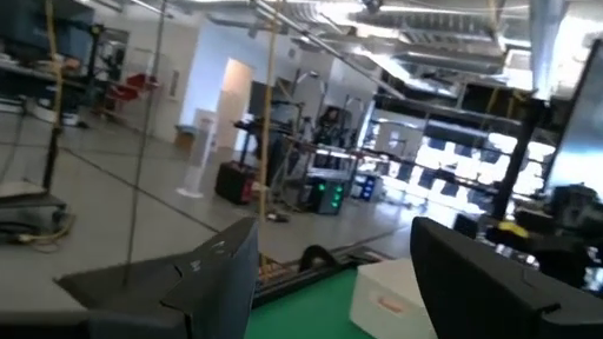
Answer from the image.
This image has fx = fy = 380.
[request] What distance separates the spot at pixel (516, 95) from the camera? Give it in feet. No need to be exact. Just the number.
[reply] 15
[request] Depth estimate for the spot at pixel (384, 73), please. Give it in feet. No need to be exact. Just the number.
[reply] 17
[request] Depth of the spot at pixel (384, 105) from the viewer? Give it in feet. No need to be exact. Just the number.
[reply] 17
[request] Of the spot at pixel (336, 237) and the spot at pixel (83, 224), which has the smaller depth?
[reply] spot at pixel (83, 224)
